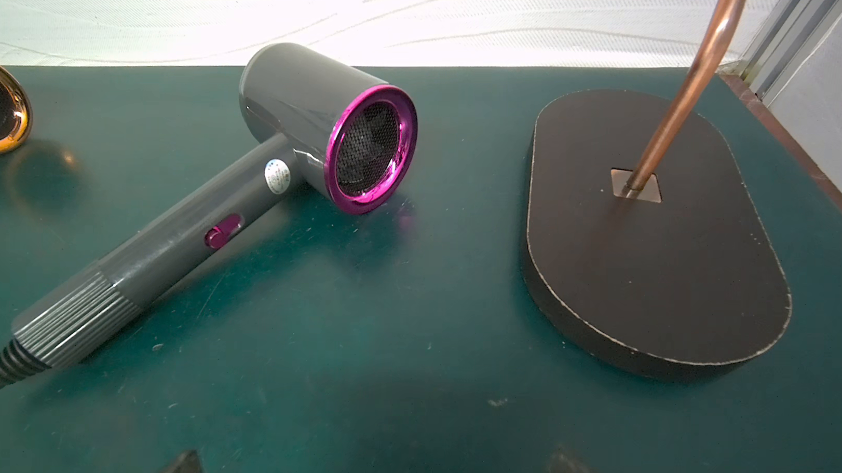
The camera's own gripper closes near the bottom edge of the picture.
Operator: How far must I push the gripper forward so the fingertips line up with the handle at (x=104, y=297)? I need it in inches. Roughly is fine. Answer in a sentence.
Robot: Looking down the gripper's axis, the fingertips are behind the handle at (x=104, y=297) by 4 in.
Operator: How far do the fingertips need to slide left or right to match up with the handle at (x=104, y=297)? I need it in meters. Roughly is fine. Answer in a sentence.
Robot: Centering the tool tip on the handle at (x=104, y=297) calls for a sideways translation of 0.14 m to the left.
